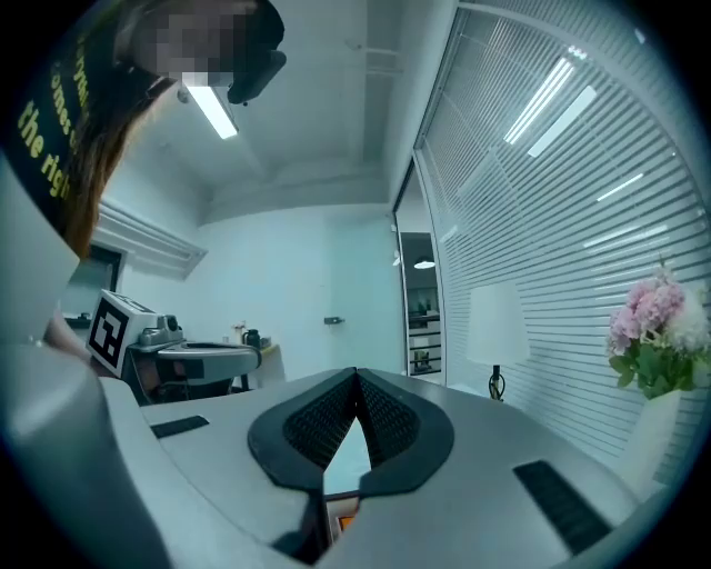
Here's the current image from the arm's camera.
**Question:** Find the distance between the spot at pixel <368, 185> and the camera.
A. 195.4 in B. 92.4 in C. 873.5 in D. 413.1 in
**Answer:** B

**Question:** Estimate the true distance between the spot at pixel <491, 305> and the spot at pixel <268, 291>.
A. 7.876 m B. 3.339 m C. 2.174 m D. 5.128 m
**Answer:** C

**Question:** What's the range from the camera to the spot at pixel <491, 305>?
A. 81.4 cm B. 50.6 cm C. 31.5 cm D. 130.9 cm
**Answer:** C

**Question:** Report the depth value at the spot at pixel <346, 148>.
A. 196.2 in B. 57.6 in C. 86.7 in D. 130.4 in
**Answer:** C

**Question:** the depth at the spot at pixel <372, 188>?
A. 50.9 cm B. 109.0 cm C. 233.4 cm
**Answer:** C

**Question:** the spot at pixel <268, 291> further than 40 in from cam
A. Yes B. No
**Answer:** A

